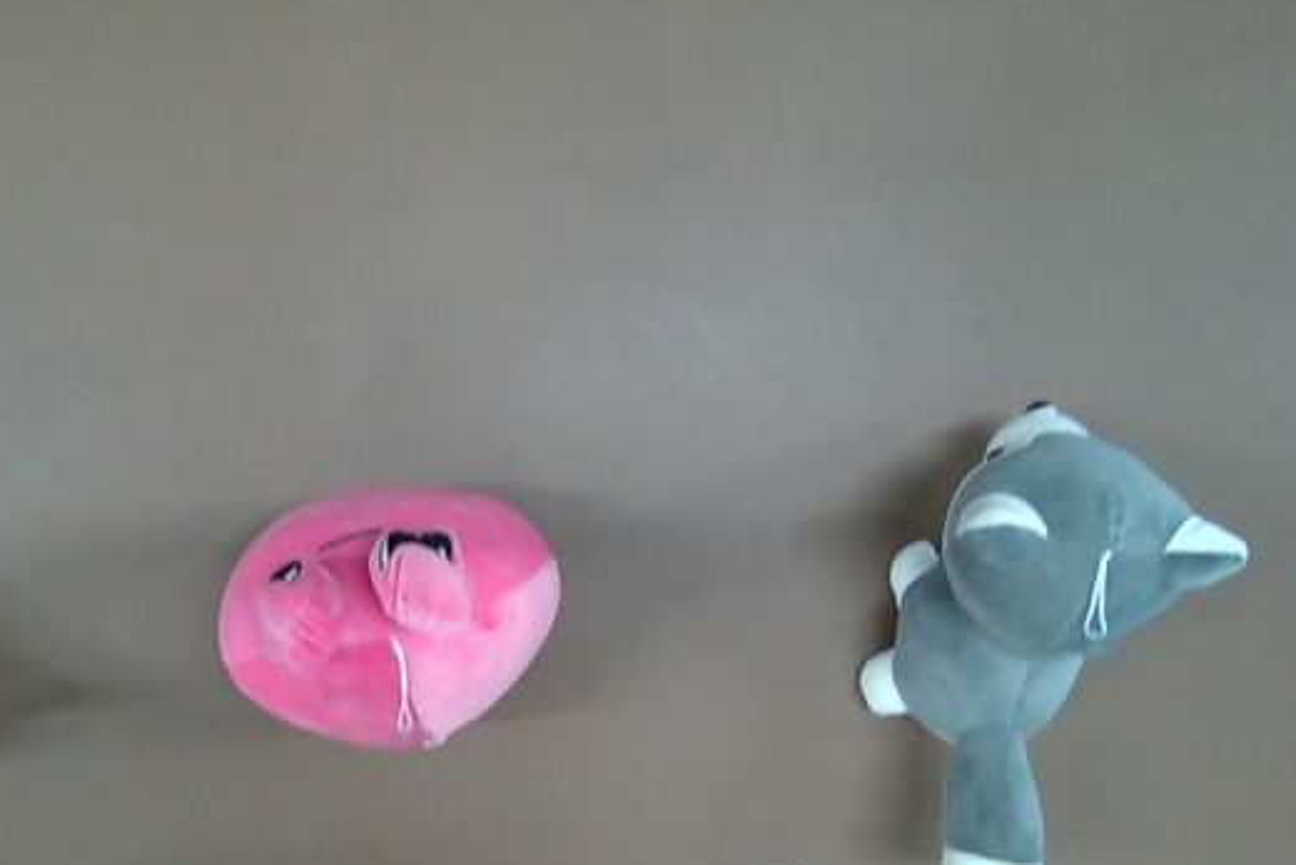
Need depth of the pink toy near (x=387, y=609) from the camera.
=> 44.9 cm
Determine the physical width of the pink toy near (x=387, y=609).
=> 17.0 cm
